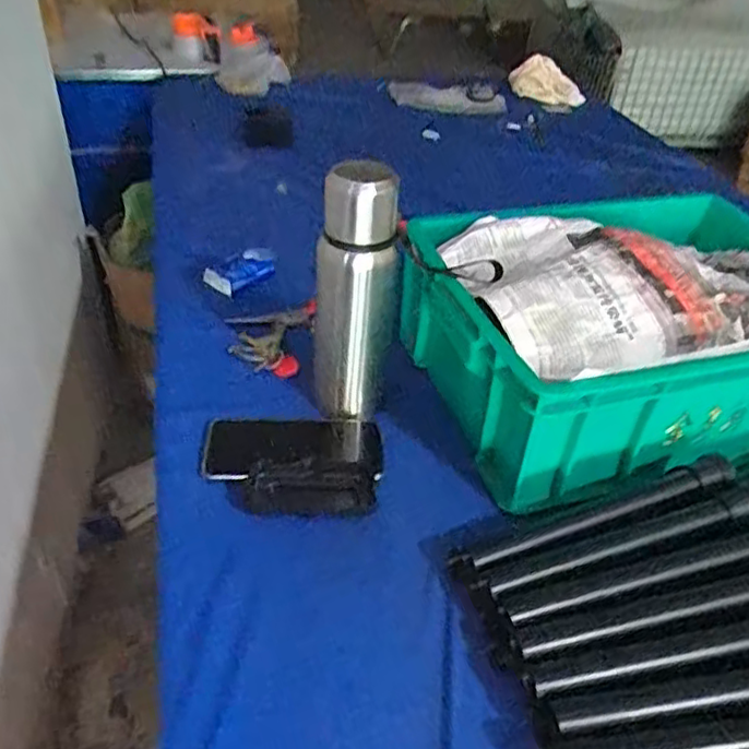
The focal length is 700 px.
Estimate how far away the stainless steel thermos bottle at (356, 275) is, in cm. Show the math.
Edges: (361, 160), (351, 419)
Actual size across the line of sight ≈ 24.3 cm
Apparent size = √((361 − 351)² + (419 − 160)²) = 259 px
Depth = focal length × actual size / apparent size = 700 × 24.3 / 259 = 65.7 cm
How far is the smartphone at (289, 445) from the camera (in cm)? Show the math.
Edges: (201, 451), (383, 451)
Actual size across the line of sight ≈ 17.1 cm
Apparent size = 383 − 201 = 182 px
Depth = focal length × actual size / apparent size = 700 × 17.1 / 182 = 65.8 cm
